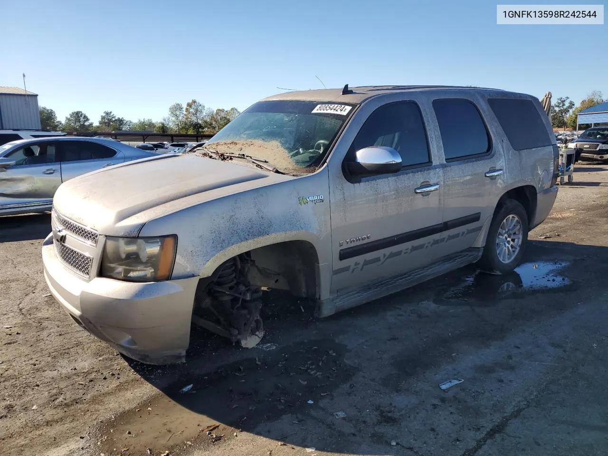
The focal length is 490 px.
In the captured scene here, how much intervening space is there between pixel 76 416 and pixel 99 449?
0.41m

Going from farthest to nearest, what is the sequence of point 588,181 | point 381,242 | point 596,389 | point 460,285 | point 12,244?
point 588,181, point 12,244, point 460,285, point 381,242, point 596,389

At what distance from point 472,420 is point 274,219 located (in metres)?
1.79

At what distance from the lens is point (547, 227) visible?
8539 mm

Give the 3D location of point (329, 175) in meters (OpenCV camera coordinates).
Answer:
(0.19, -0.40, 3.75)

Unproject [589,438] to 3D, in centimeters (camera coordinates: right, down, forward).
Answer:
(163, 120, 282)

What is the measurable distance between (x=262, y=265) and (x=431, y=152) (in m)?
1.86

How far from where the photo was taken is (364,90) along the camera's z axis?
4848mm

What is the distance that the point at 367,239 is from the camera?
4.04 meters

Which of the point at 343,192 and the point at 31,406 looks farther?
the point at 343,192

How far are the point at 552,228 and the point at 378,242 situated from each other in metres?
5.64

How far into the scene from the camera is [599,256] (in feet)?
21.6

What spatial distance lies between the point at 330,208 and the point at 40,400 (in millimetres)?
2354

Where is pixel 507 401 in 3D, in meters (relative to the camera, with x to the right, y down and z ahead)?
(1.32, 1.12, 3.21)

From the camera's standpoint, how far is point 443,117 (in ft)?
15.6

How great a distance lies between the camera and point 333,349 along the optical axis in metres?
3.91

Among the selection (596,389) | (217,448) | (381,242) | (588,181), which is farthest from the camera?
(588,181)

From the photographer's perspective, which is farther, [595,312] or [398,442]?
[595,312]

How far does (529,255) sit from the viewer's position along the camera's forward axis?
6.69 m

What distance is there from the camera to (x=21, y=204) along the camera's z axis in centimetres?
882

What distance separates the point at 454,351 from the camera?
3.91 metres

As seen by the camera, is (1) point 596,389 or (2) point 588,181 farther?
(2) point 588,181

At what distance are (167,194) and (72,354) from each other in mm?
1587
